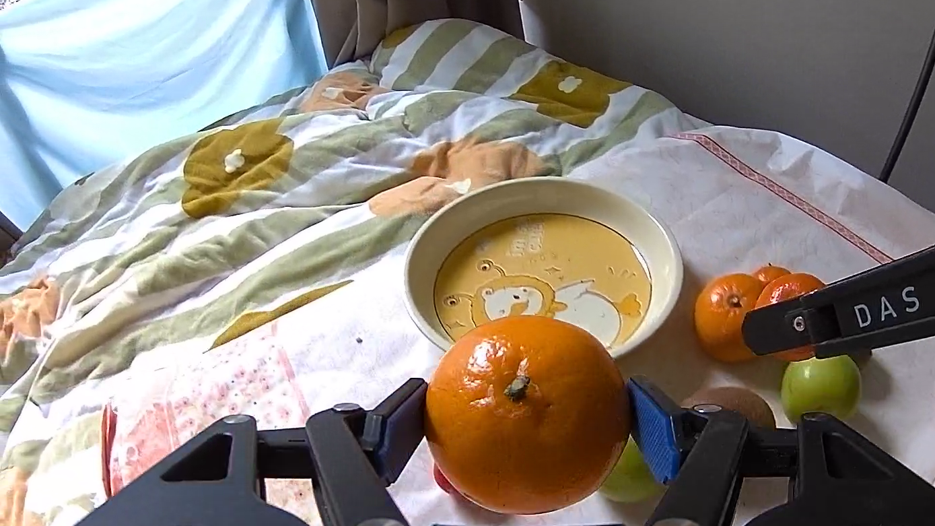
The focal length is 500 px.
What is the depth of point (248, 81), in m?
1.262
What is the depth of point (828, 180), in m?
0.435
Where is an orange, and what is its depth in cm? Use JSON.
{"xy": [526, 412], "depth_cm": 12.0}
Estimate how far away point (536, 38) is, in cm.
147.3
